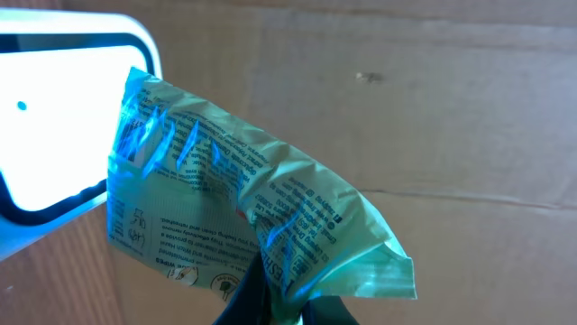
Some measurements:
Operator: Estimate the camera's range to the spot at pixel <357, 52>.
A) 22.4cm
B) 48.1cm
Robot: A)
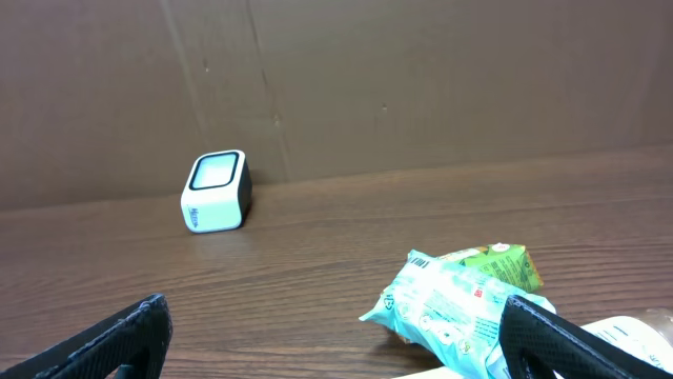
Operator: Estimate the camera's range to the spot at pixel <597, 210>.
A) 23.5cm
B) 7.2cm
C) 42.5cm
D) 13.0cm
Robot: C)
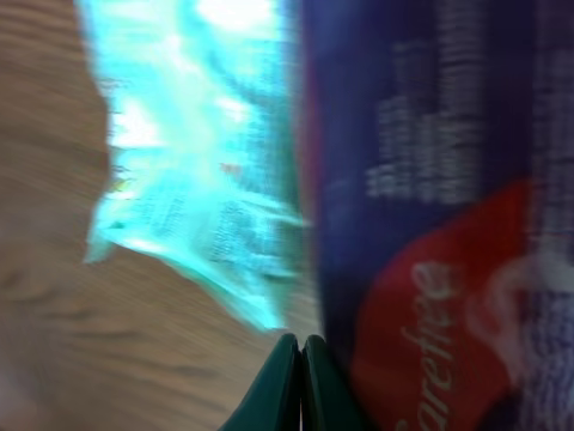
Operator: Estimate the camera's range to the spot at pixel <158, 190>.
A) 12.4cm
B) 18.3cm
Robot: A)
